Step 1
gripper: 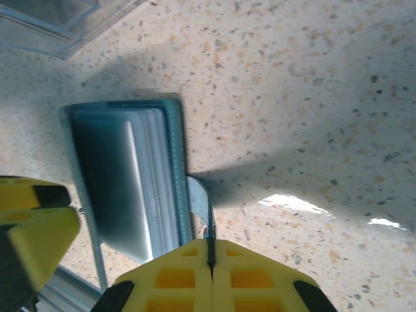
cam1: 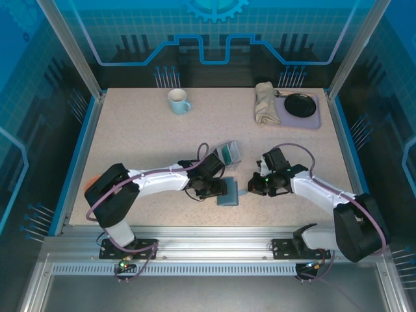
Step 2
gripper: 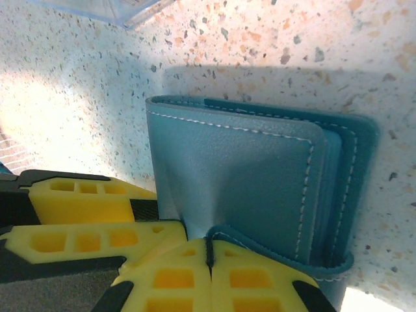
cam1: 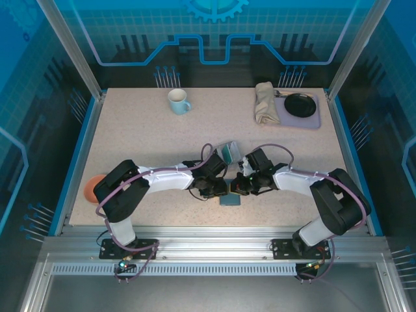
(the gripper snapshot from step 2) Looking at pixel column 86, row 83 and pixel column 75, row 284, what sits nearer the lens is pixel column 75, row 284.
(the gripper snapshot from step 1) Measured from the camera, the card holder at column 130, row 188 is 5 inches away.
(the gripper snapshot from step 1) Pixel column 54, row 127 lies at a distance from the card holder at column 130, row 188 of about 4 inches.
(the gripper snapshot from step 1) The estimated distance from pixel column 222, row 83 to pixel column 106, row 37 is 3 inches.
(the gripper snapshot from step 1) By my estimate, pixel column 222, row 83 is 5 inches from the camera.
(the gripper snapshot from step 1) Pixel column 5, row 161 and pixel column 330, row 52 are 13 inches apart.
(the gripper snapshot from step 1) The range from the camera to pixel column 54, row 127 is 8 inches.
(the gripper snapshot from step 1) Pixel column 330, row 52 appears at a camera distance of 4 inches.
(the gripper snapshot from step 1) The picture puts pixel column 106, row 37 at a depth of 6 inches.
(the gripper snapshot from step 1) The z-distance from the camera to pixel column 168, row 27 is 5 inches.
